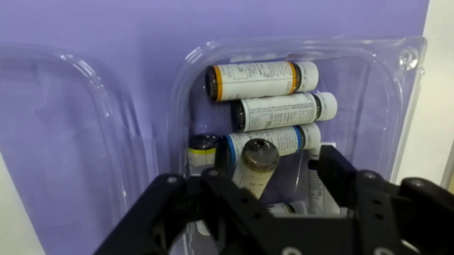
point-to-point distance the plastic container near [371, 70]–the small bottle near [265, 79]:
11.4 cm.
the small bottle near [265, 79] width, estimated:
2.3 cm.
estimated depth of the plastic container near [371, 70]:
22.5 cm.
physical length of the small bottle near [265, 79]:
8.0 cm.
